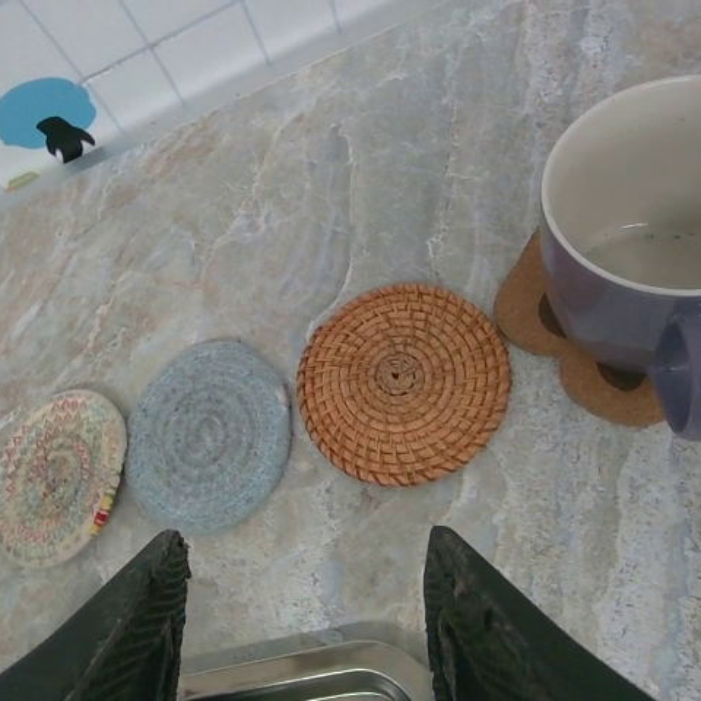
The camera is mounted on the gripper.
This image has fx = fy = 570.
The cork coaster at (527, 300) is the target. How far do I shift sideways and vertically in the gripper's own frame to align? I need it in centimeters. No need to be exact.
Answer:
Move the gripper 11 centimeters to the right and 3 centimeters down.
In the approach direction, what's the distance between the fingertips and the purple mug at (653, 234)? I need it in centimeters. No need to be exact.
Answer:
19 centimeters.
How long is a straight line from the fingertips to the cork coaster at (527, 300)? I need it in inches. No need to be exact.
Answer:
roughly 9 inches
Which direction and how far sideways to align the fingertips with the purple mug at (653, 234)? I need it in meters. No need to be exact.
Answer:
It's 0.16 meters to the right.
